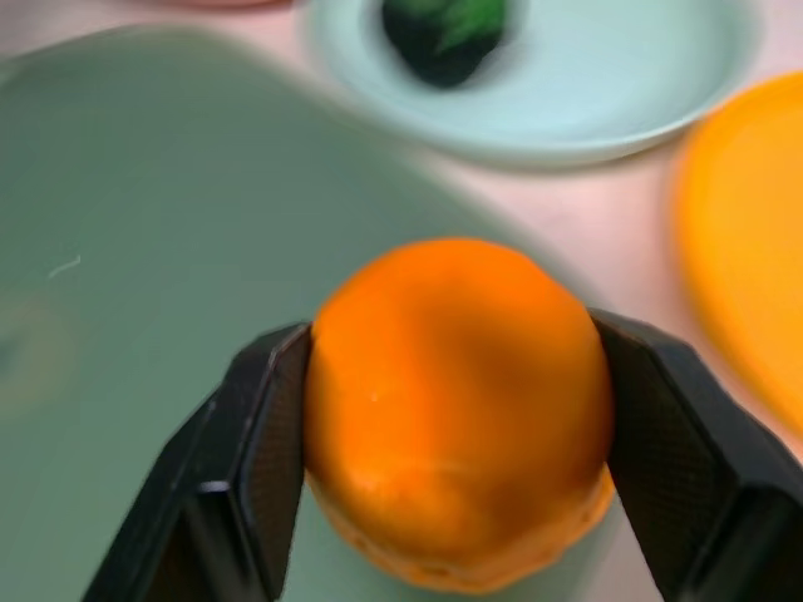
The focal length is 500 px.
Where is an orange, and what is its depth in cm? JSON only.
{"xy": [458, 419], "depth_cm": 7.5}
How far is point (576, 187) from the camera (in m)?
0.189
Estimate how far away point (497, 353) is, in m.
0.080
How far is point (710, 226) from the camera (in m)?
0.172
